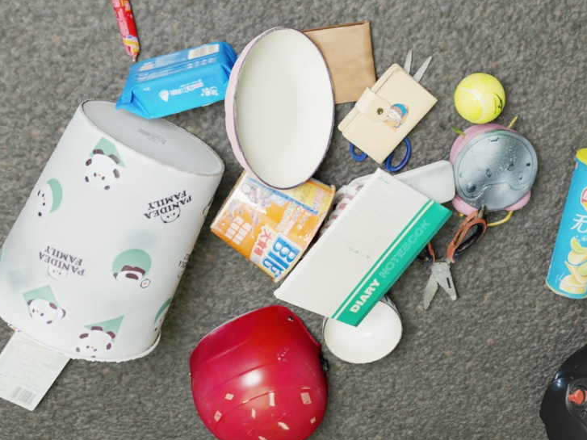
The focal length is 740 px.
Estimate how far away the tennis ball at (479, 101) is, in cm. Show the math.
Edge pixels: (453, 98), (505, 98)
Real size parallel to the image plane: about 6.8 cm
Size in the image = 505 - 453 = 52 px
Distance from the camera = focal length * real size / size in the image = 740 * 6.8 / 52 = 96.8 cm
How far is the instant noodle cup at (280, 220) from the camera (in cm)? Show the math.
Edge pixels: (333, 186), (273, 281)
Real size parallel to the image plane: about 14.7 cm
Size in the image = sqrt((333 - 273)^2 + (281 - 186)^2) = 112 px
Distance from the camera = focal length * real size / size in the image = 740 * 14.7 / 112 = 97.1 cm
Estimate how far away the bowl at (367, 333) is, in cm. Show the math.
Edge pixels: (326, 347), (400, 318)
Real size parallel to the image plane: about 11.8 cm
Size in the image = sqrt((400 - 326)^2 + (347 - 318)^2) = 79 px
Distance from the camera = focal length * real size / size in the image = 740 * 11.8 / 79 = 110.5 cm
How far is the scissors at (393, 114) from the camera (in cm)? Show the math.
Edge pixels: (432, 56), (350, 153)
Real size parallel to the image plane: about 17.0 cm
Size in the image = sqrt((432 - 350)^2 + (153 - 56)^2) = 127 px
Distance from the camera = focal length * real size / size in the image = 740 * 17.0 / 127 = 99.1 cm
